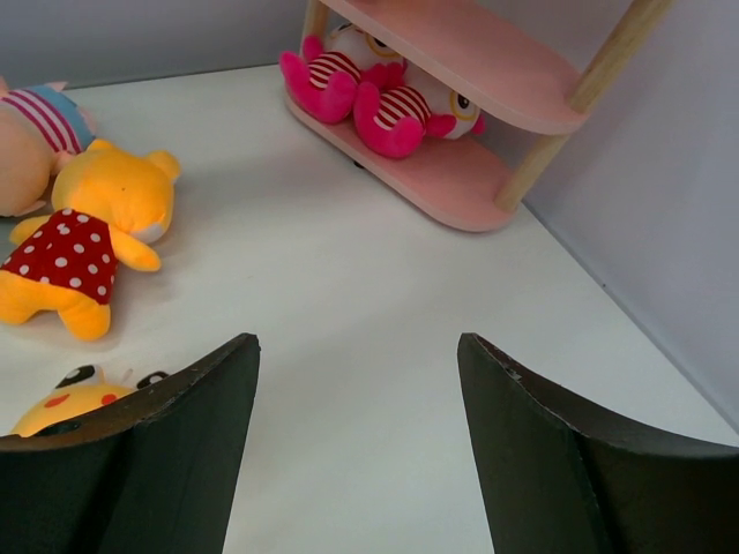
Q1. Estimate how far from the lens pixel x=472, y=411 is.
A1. 0.131 meters

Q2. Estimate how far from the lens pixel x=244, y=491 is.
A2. 0.376 meters

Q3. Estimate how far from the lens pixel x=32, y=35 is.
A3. 0.570 meters

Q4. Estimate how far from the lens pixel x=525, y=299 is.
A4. 0.582 meters

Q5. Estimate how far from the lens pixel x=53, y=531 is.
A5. 0.056 meters

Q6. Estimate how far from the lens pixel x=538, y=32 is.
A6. 0.611 meters

